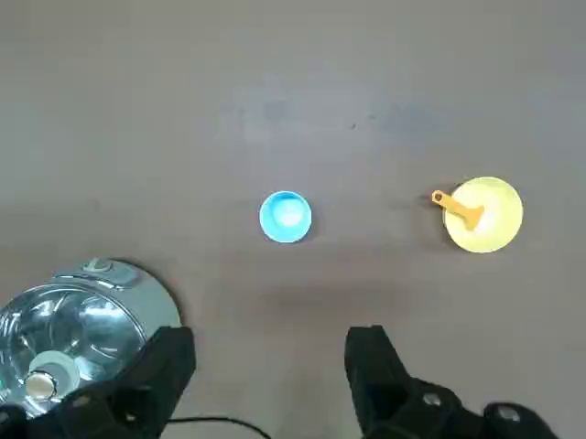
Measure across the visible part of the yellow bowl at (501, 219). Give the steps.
Physical size ≈ 12.1 cm
Edge pixels: (467, 250), (501, 179)
Size in the image = √((501 − 467)² + (250 − 179)²) = 79 px
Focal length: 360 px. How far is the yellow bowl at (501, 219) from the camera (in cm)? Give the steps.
Depth = focal length × physical size / size in the image = 360 × 12.1 / 79 = 55.1 cm
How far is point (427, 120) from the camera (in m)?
0.573
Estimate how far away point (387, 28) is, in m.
0.557
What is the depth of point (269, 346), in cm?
63.6
